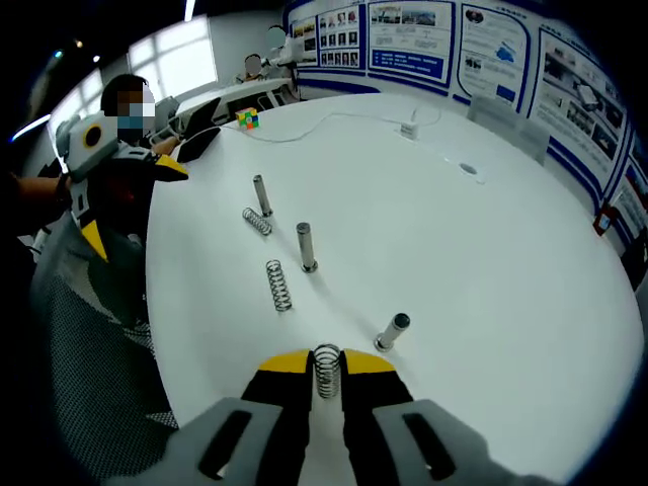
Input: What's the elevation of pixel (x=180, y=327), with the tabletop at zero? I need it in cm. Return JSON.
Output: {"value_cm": 0.0}
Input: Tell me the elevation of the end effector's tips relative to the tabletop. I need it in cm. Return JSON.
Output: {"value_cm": 4.4}
